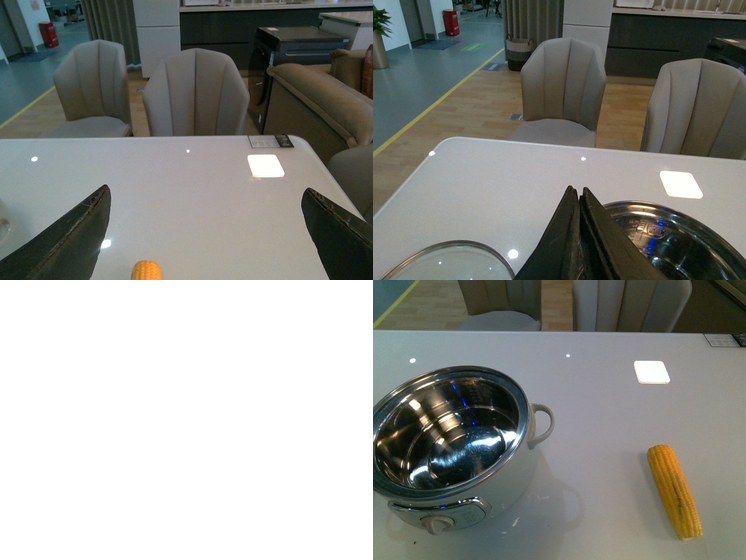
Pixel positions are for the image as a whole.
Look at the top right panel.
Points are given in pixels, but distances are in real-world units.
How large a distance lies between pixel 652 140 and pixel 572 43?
2.097 feet

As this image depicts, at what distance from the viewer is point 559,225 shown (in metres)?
0.075

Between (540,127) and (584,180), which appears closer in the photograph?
(584,180)

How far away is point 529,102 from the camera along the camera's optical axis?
1.463 metres

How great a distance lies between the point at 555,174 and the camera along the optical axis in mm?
652

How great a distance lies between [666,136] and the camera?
3.765ft

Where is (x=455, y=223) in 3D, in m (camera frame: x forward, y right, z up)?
(0.503, -0.214, -0.172)

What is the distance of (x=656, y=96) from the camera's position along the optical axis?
1067 millimetres

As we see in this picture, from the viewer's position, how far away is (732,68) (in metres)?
1.068

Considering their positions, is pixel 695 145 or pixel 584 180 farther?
pixel 695 145

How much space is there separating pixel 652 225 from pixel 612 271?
12.96 inches

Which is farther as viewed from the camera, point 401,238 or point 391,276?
point 401,238

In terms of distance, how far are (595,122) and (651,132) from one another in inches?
14.72

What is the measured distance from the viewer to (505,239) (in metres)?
0.473

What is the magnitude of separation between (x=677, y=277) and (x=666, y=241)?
5.4 centimetres

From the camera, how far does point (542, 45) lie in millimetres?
1341

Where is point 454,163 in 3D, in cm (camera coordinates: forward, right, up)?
(67.5, -28.9, -6.4)
